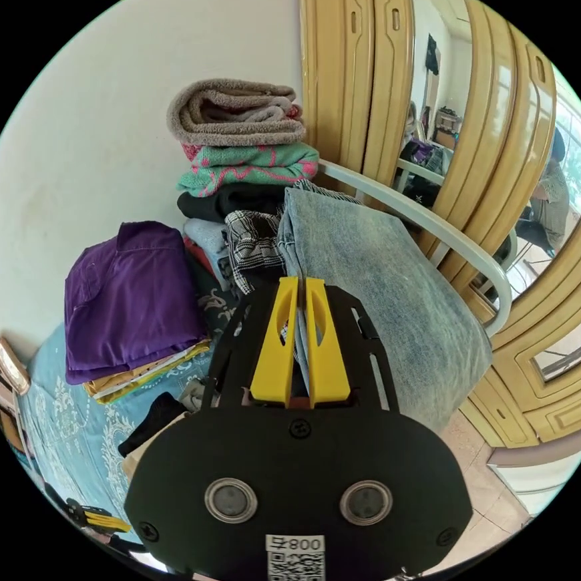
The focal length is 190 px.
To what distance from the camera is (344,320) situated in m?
0.09

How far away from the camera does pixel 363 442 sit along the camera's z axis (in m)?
0.04

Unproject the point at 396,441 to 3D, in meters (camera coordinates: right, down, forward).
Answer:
(0.030, 0.045, 0.039)

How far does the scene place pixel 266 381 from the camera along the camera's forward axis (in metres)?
0.06

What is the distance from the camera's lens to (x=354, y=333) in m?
0.08

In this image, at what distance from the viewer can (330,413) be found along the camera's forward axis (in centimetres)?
4.9

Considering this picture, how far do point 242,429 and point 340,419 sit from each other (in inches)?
1.14

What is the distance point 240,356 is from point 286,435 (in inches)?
1.47

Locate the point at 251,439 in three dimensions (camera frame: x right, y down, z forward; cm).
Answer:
(-1.2, 4.2, 4.3)

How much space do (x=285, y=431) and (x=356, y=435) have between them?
0.068 feet

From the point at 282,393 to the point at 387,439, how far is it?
0.125 ft

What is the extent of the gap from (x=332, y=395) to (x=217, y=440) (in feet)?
0.13

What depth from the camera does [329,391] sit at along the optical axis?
0.199 feet

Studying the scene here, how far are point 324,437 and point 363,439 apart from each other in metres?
0.01

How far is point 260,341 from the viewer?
78 mm

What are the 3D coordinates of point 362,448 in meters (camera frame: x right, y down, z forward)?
(0.019, 0.044, 0.039)

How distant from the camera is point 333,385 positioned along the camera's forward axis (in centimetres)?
6.2

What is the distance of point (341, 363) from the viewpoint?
0.225 feet
